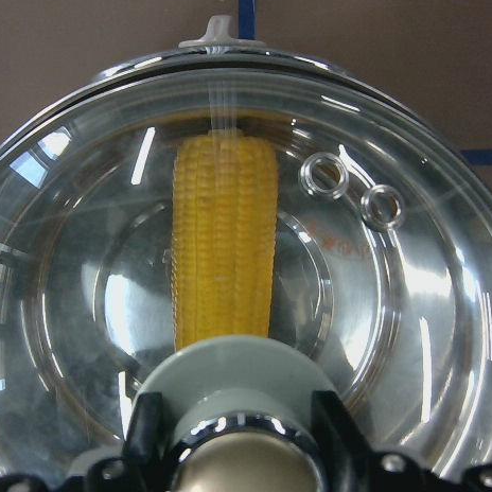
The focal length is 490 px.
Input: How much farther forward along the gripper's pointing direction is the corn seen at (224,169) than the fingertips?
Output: Roughly 2.4 in ahead of the tips.
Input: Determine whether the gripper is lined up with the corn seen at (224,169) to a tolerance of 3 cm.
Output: nope
